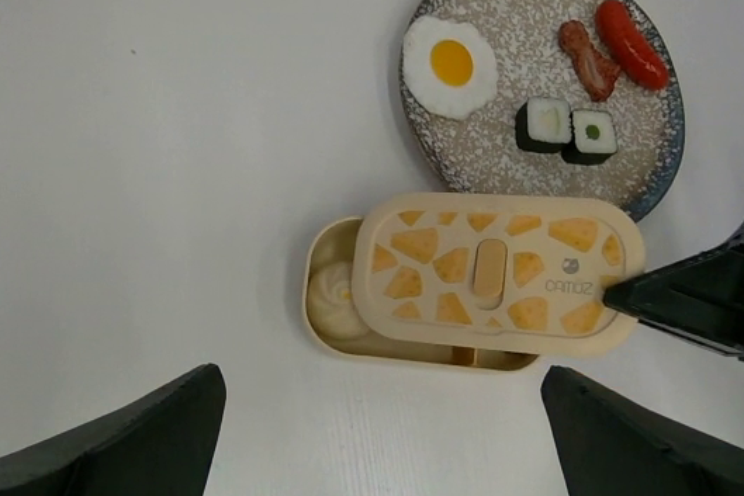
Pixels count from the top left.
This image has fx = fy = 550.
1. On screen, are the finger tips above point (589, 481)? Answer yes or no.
yes
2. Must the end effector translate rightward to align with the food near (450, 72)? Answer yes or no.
yes
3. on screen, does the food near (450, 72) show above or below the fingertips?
above
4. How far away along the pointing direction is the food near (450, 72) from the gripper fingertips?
36.2cm
